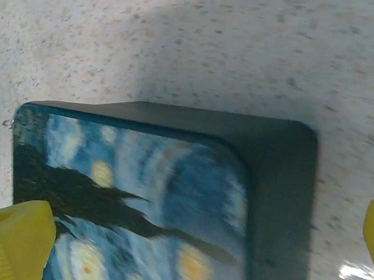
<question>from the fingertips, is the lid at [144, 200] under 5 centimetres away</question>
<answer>Yes.</answer>
